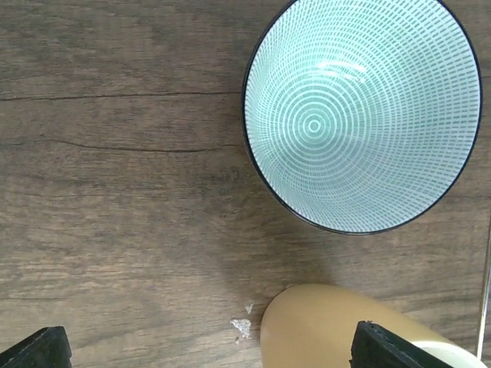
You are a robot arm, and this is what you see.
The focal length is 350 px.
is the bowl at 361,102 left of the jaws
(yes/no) no
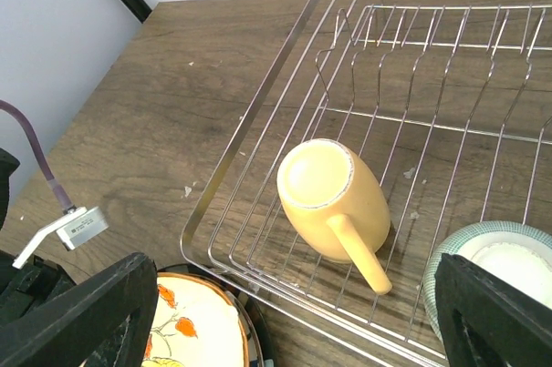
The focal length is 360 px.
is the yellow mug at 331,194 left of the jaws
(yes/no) no
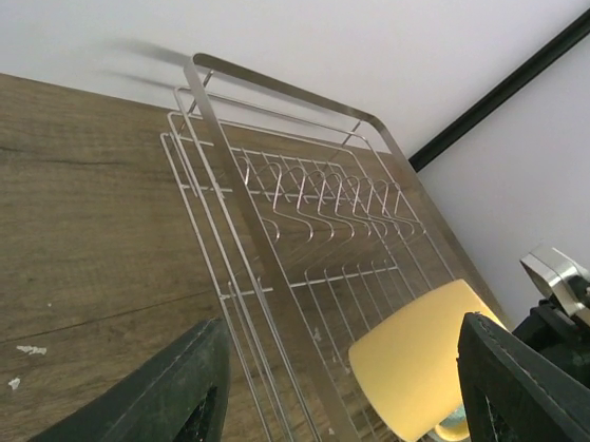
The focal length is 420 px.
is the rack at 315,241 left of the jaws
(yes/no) yes
